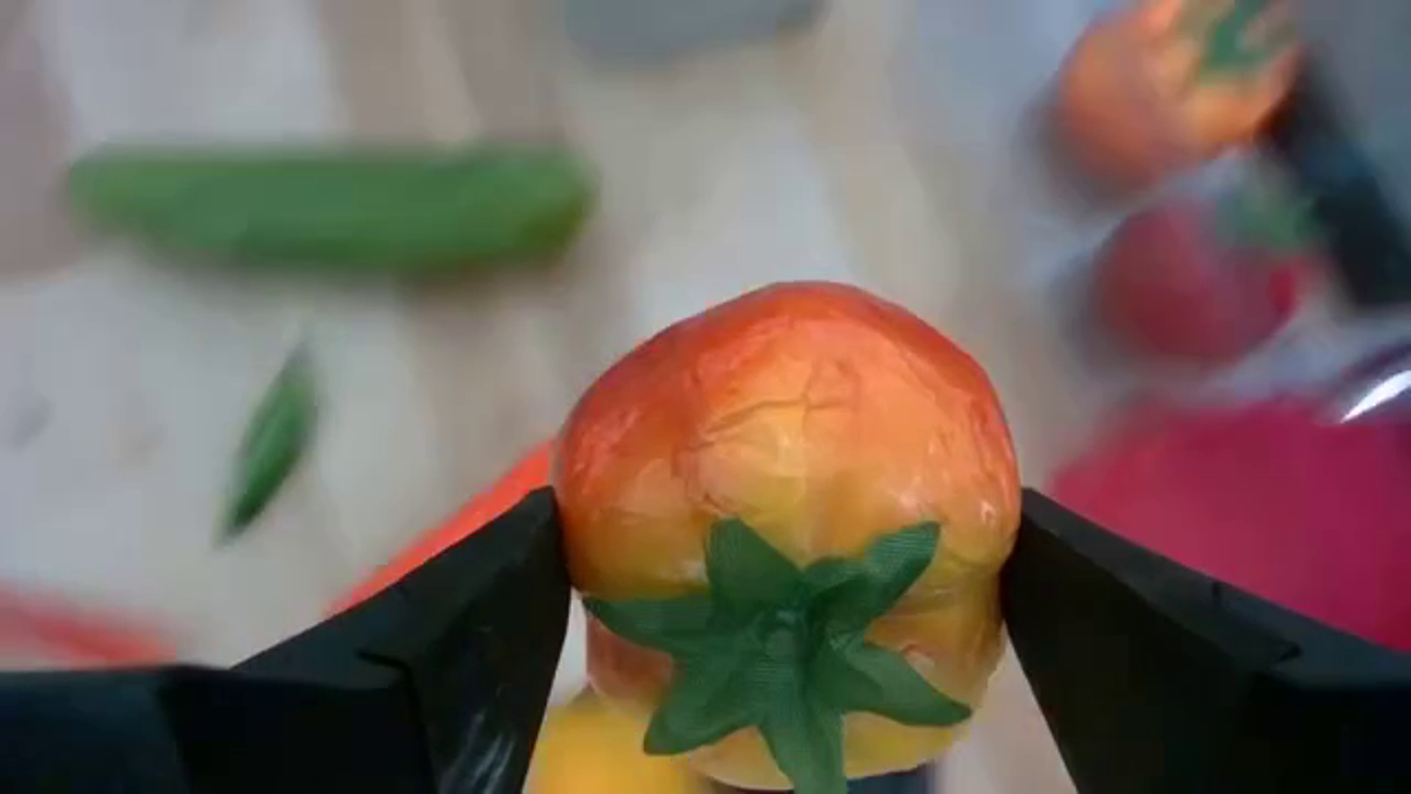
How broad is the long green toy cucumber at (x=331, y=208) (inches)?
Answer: Looks like 1.7 inches.
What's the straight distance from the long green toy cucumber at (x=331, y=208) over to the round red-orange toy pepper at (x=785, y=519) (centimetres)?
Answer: I get 20.8 centimetres.
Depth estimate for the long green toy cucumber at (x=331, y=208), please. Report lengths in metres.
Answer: 0.230 metres.
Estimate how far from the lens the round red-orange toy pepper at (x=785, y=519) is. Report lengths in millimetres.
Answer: Its depth is about 86 millimetres.
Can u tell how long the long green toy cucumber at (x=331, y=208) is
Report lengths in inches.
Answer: I'd say 6.2 inches.
